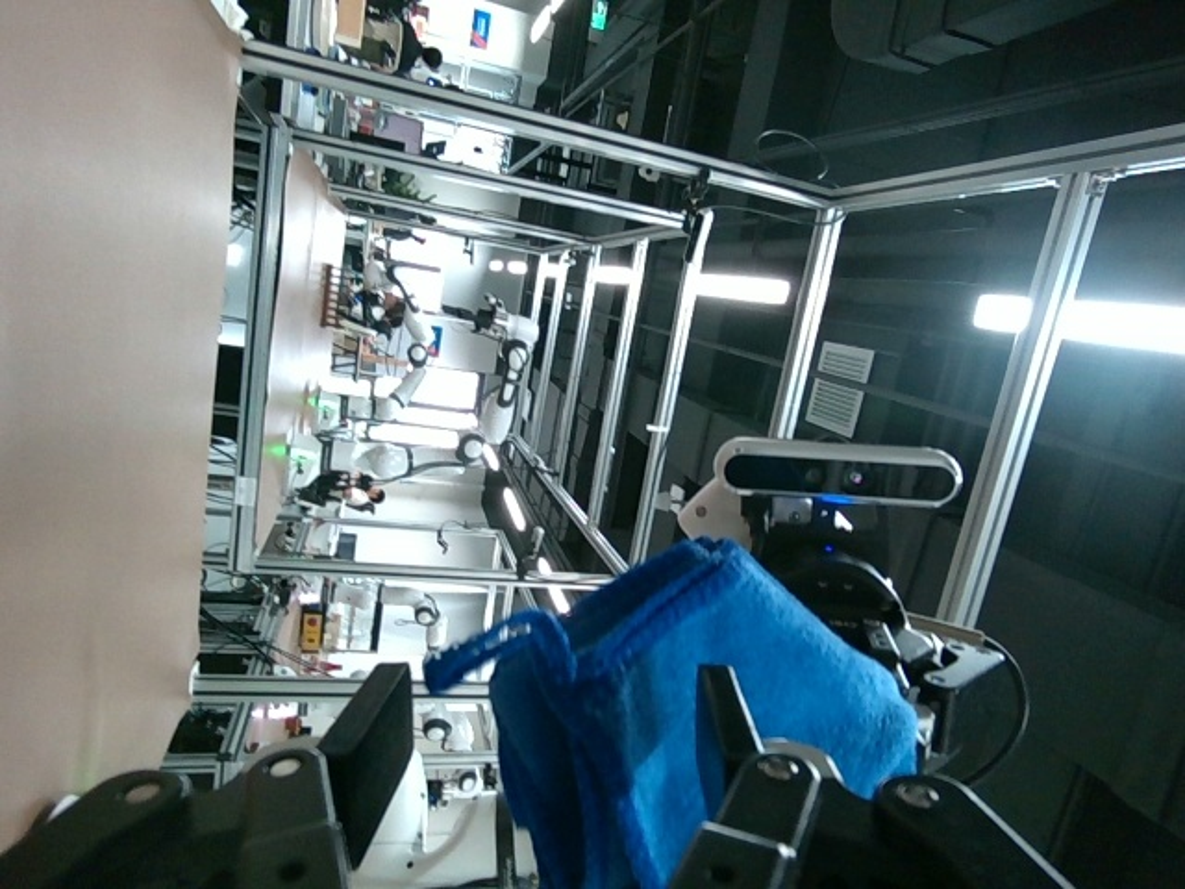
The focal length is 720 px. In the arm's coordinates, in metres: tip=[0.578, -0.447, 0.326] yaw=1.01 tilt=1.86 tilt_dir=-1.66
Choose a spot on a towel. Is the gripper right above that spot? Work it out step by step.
Towel: at (808, 697)
Going straight down, the gripper lands at: (553, 723)
Gap right in the image: about -0.008 m (measured parallel to the ground, though from here the point appears right of the landing spot)
Gap up in the image: about -0.005 m (measured parallel to the ground, though from here the point appears above the landing spot)
Image right, in the arm's axes = (cos(yaw), sin(yaw)) = (cos(1.01), sin(1.01)) = (0.532, 0.847)
Image up, in the arm's axes = (-sin(yaw), cos(yaw)) = (-0.847, 0.532)
Move = gap right * image right + gap up * image up = -0.008 * (0.532, 0.847) + (-0.005) * (-0.847, 0.532) = (0.000, -0.009) m
Goal = tip + move = (0.578, -0.447) + (0.000, -0.009) = (0.578, -0.456) m
Distance to move = sqrt(0.000^2 + (-0.009)^2) = 0.009 m
Lined up (within 0.02 m)? 0.009 < 0.02, so yes
